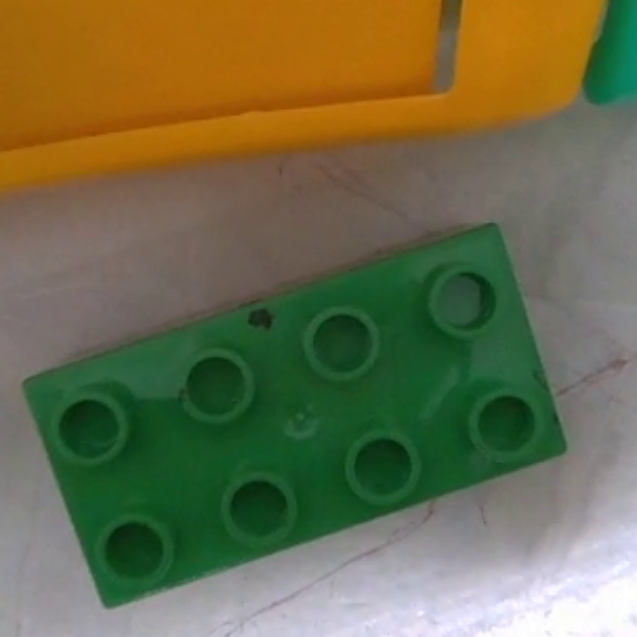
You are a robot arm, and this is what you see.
Prompt: in the picture, is the orange bin at <188, 26> down or up relative to the green lego at <225, 440>?
Response: up

Prompt: Check this for me: is the green lego at <225, 440> narrower than 5.6 centimeters? True or false?
Response: true

